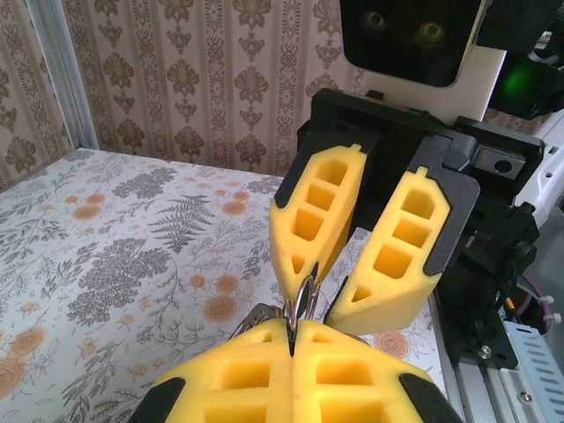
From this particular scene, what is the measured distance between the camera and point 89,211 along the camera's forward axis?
559 millimetres

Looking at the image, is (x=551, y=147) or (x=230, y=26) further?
(x=230, y=26)

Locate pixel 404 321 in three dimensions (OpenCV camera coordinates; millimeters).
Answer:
(42, 39, 121)

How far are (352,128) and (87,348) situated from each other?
1.200ft

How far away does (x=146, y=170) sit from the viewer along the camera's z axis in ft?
2.242

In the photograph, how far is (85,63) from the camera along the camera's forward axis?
27.81 inches

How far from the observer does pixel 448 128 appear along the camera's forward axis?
0.146m

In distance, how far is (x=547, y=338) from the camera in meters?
0.406

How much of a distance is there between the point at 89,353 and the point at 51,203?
13.01 inches

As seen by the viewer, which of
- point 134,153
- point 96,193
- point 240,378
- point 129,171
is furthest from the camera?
point 134,153

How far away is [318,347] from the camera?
74mm

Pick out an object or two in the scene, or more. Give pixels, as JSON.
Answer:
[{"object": "thin ring", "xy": [304, 304]}]

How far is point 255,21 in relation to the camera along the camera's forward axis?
59.9 centimetres

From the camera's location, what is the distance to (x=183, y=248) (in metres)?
0.498

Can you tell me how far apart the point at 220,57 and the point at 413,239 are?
24.74 inches

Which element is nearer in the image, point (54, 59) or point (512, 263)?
point (512, 263)

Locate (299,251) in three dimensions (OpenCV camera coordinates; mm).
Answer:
(5, 14, 118)

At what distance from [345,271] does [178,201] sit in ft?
1.026
